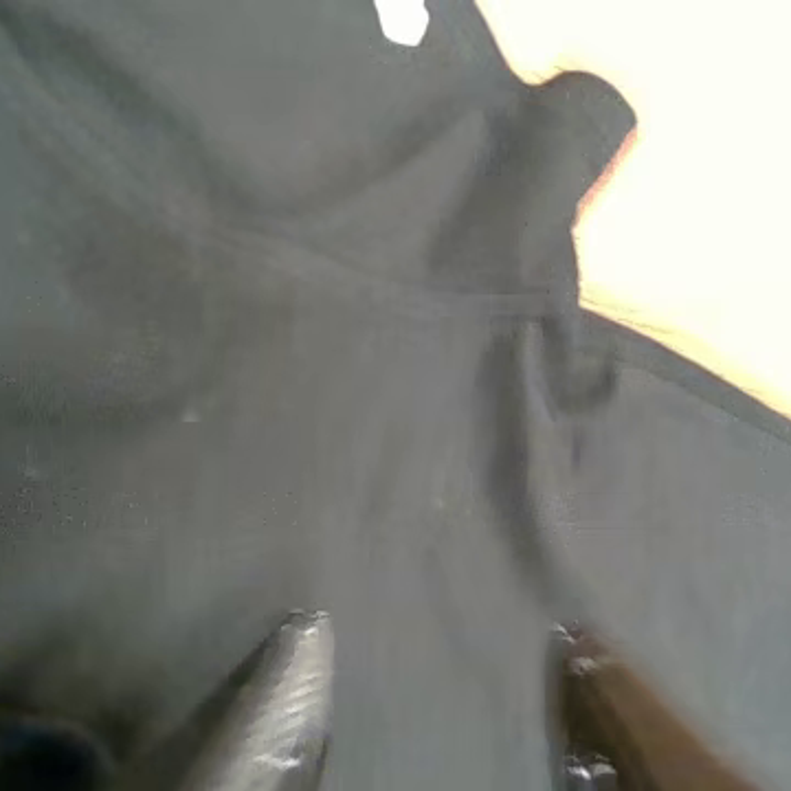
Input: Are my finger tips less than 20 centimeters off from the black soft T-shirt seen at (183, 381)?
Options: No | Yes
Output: Yes
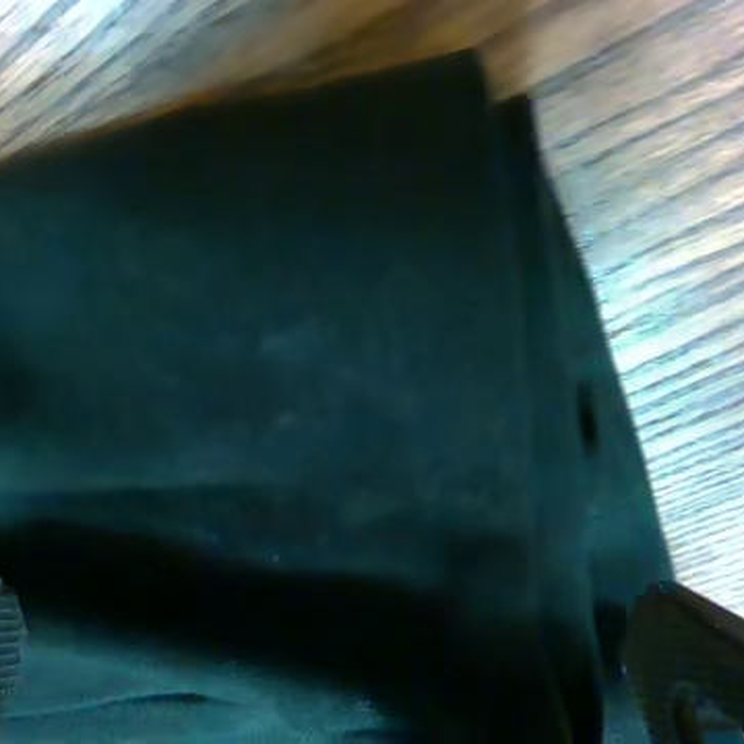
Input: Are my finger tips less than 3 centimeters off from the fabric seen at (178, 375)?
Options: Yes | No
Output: No
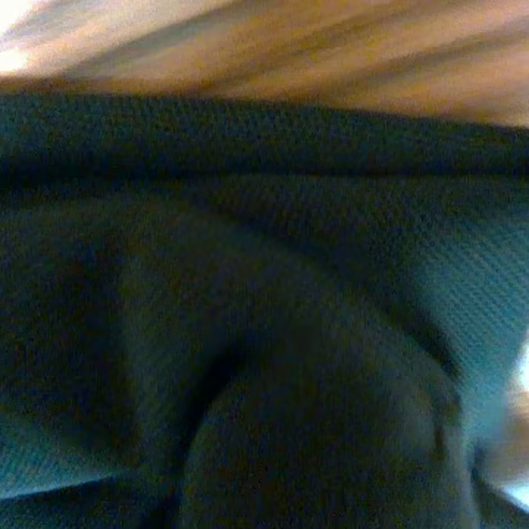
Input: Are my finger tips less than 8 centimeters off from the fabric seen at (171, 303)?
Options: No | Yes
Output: Yes
